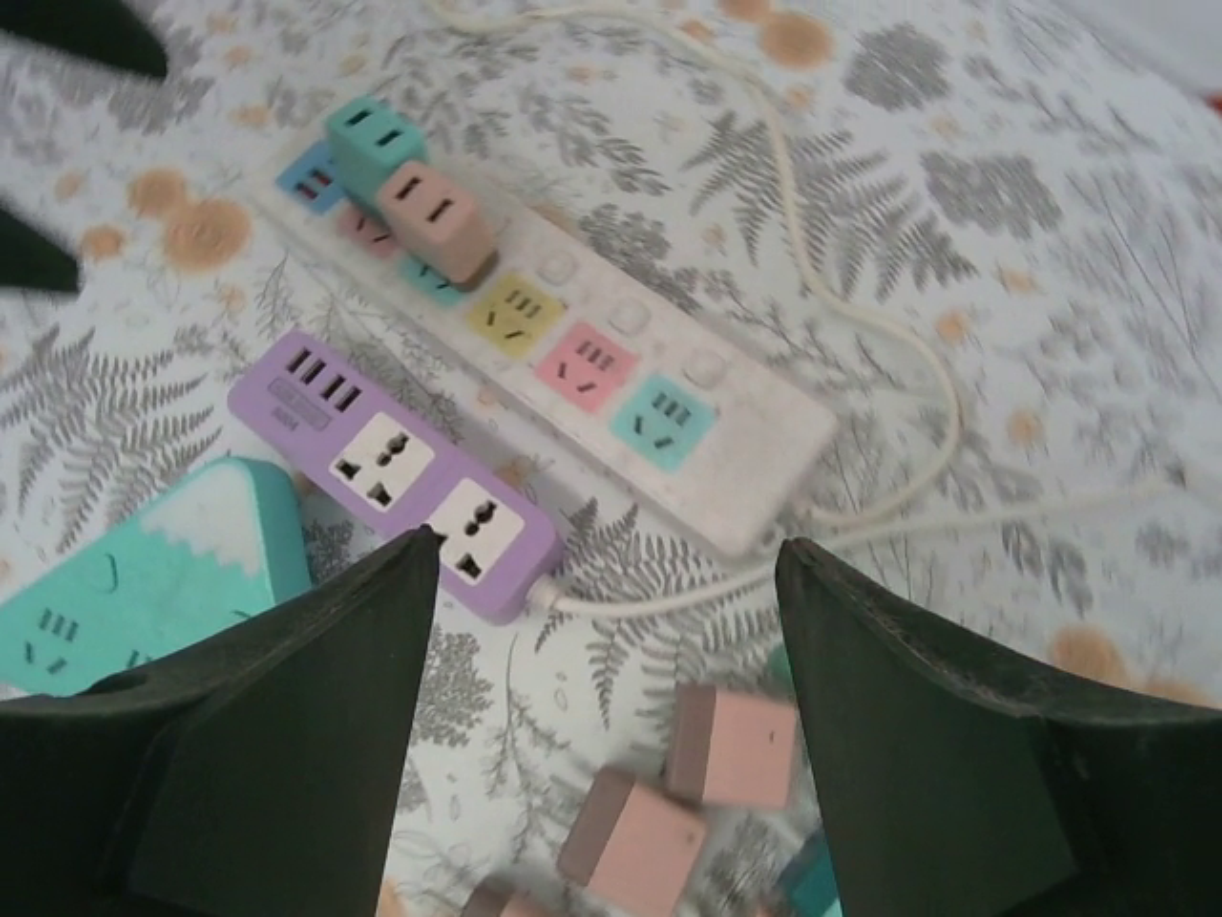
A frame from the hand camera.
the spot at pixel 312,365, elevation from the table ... 0.030 m
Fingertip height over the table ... 0.182 m
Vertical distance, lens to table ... 0.329 m
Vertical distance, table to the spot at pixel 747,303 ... 0.000 m
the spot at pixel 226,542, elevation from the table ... 0.045 m
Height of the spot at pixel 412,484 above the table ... 0.031 m
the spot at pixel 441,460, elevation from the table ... 0.030 m
